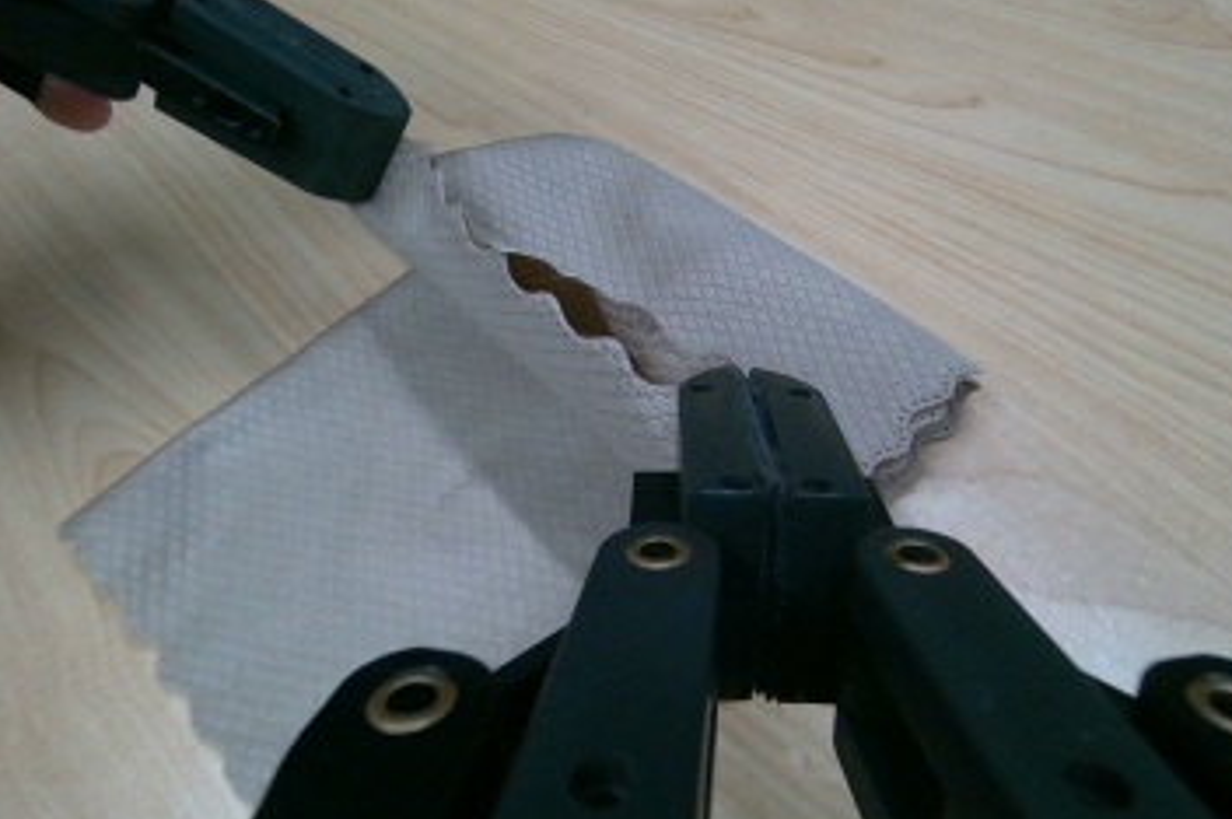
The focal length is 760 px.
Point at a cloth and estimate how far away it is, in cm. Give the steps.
Location: (376, 516)
Endpoints: (107, 589), (774, 241)
Apparent span = √((774 − 107)² + (589 − 241)²) = 752 px
True span ≈ 16.3 cm
Depth = focal length × true span ÷ apparent span = 760 × 16.3 ÷ 752 = 16.5 cm
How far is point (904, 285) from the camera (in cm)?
17.9
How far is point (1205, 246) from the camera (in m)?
0.175
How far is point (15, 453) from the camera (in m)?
0.182
